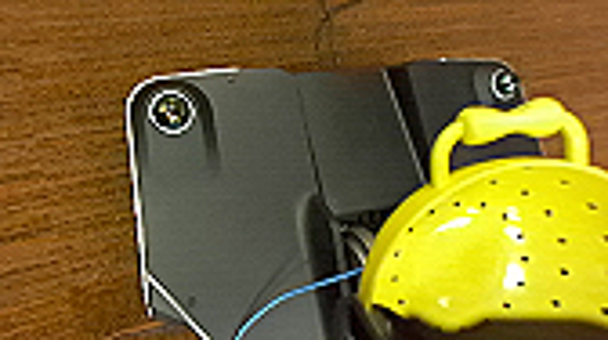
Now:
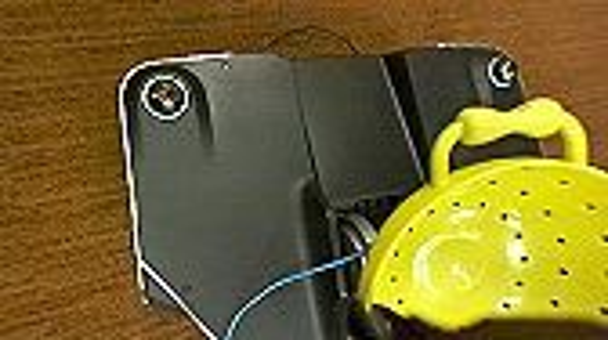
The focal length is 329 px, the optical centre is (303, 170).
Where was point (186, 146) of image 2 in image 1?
[191, 160]
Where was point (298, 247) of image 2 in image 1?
[302, 261]
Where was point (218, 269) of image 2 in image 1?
[223, 283]
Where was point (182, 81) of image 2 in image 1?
[189, 95]
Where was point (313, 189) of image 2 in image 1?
[316, 201]
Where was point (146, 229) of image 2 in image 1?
[153, 245]
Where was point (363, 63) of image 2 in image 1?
[367, 75]
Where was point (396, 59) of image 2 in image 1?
[400, 73]
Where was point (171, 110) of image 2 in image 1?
[177, 124]
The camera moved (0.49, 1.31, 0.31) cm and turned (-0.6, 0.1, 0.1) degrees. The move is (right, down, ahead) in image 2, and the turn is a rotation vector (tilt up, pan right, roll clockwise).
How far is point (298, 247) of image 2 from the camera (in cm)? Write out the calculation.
Same point in image 1: (302, 261)
Lens distortion: small
Corrected for the turn = (302, 261) rotated by (0.6, -0.1, -0.1) degrees = (302, 257)
Parallax in y = 257 - 247 = 10 px
Pixels from centre = 257 - 170 = 87 px
Depth = (focal length × move down - pixels from centre × move ahead) / parallax = (329 × 1.31 - 87 × 0.31) / 10 = (430.99 - 26.97) / 10 = 404.02 / 10 = 40.4 cm
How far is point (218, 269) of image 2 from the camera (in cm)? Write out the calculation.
Same point in image 1: (223, 283)
Lens distortion: small
Corrected for the turn = (223, 283) rotated by (0.6, -0.1, -0.1) degrees = (223, 279)
Parallax in y = 279 - 269 = 10 px
Pixels from centre = 279 - 170 = 109 px
Depth = (focal length × move down - pixels from centre × move ahead) / parallax = (329 × 1.31 - 109 × 0.31) / 10 = (430.99 - 33.79) / 10 = 397.2 / 10 = 39.7 cm
